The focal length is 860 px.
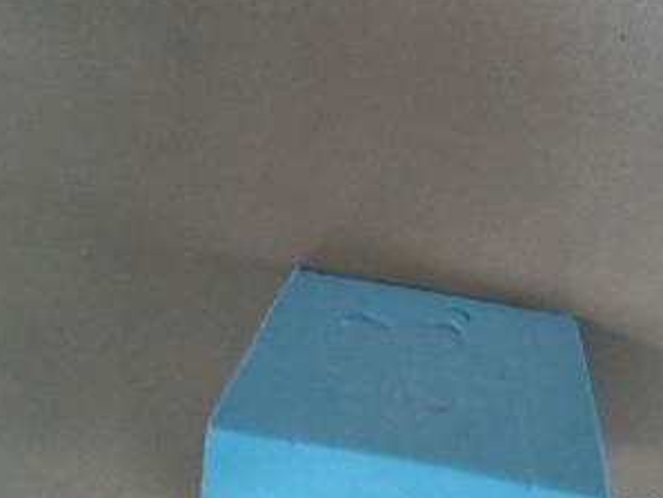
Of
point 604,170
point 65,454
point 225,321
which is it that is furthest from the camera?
point 65,454

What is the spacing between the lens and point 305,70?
16.5 centimetres

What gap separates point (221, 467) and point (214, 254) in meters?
0.06

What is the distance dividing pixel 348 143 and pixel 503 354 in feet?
0.17

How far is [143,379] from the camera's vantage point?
0.650ft

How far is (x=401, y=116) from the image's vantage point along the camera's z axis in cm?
16.5

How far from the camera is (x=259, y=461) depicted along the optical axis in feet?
0.43

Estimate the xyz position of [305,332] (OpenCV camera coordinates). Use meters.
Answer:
(-0.004, 0.015, 0.160)

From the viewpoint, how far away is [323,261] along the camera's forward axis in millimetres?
180

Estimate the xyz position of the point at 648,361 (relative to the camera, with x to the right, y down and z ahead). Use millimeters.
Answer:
(66, 24, 176)

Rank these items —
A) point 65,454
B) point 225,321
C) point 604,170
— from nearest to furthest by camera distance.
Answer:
point 604,170
point 225,321
point 65,454

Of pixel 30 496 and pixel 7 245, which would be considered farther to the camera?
pixel 30 496

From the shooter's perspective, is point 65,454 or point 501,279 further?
point 65,454

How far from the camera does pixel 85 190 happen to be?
0.18 meters

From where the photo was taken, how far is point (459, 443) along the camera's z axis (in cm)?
13.3

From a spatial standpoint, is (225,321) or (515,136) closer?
(515,136)

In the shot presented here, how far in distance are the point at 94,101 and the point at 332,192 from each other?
50 millimetres

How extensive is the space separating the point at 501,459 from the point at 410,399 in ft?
0.07

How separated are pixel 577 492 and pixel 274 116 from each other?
89 mm

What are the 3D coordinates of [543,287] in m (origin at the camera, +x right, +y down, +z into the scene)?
(0.044, 0.008, 0.174)

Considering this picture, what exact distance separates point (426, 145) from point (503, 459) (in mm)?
64

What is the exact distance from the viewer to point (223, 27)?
0.16m

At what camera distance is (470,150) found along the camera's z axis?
0.17m
